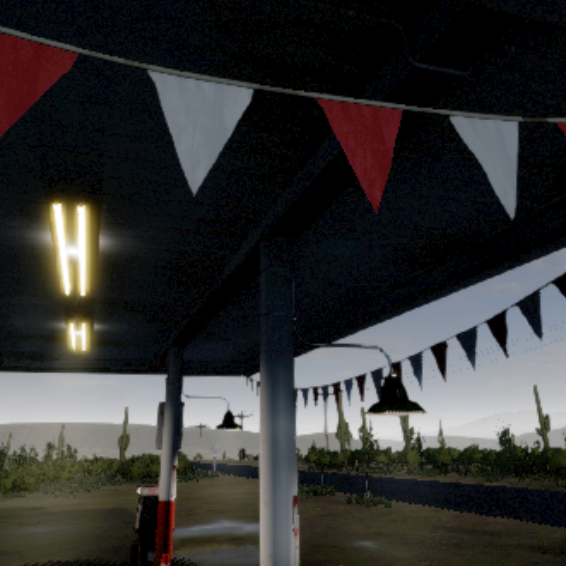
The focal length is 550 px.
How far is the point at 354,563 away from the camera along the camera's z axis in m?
12.7

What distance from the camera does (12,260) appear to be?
5.99 m

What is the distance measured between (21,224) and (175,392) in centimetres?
599

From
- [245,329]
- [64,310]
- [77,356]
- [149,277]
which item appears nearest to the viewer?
[149,277]

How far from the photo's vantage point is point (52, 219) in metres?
4.85

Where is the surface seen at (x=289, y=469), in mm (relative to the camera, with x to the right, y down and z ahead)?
(45, 1334, 4391)

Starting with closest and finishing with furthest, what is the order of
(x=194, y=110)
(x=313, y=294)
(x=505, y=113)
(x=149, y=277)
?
(x=194, y=110)
(x=505, y=113)
(x=149, y=277)
(x=313, y=294)

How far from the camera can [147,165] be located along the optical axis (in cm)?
386

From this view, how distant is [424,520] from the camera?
59.3ft

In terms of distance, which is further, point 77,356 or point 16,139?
point 77,356

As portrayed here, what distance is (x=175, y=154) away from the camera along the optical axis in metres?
3.72

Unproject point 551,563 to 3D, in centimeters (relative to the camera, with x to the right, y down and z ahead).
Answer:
(513, 519, 1165)

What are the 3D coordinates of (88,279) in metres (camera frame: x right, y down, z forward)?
(-2.24, -0.09, 6.34)

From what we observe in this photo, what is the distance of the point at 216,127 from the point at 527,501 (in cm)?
2406

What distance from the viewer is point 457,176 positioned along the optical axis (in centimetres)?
415

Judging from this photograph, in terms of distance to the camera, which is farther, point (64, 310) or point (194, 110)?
point (64, 310)

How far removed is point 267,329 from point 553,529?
1427 centimetres

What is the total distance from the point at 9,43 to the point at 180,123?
0.50 m

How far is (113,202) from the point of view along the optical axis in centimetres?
450

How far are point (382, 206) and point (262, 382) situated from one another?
1.77m

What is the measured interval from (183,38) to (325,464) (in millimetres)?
62018

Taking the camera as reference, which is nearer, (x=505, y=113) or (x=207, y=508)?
(x=505, y=113)

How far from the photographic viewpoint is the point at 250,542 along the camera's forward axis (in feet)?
51.9
